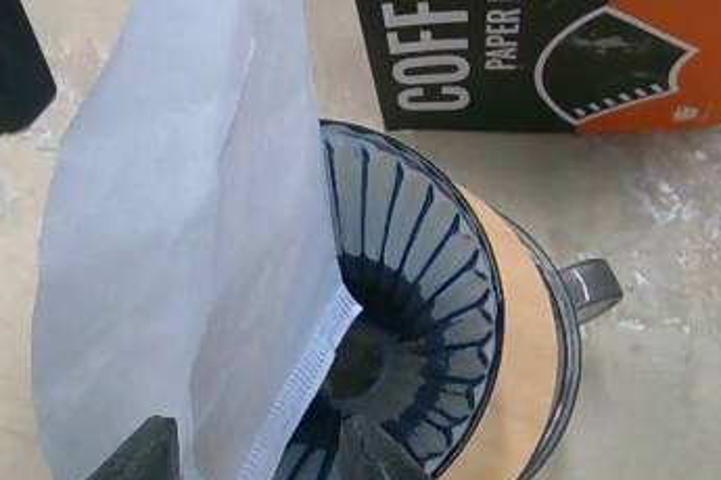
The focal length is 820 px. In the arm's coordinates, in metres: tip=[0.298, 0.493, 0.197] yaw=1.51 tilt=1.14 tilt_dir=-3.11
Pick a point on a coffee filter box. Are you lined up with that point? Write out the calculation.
Coffee filter box: at (634, 21)
Going straight down, the gripper lands at: (308, 462)
Error right in the picture ≈ 0.100 m
Error up in the picture ≈ 0.137 m
Picture right, in the arm's axes = (cos(yaw), sin(yaw)) = (cos(1.51), sin(1.51)) = (0.061, 0.998)
Picture up, in the arm's axes = (-sin(yaw), cos(yaw)) = (-0.998, 0.061)
Move = error right × picture right + error up × picture up = 0.100 × (0.061, 0.998) + 0.137 × (-0.998, 0.061) = (-0.131, 0.108) m
Target = tip + move = (0.298, 0.493) + (-0.131, 0.108) = (0.167, 0.601) m
Distance to move = √((-0.131)² + 0.108²) = 0.170 m
Lined up (within 0.02 m)? 0.170 ≥ 0.02, so no
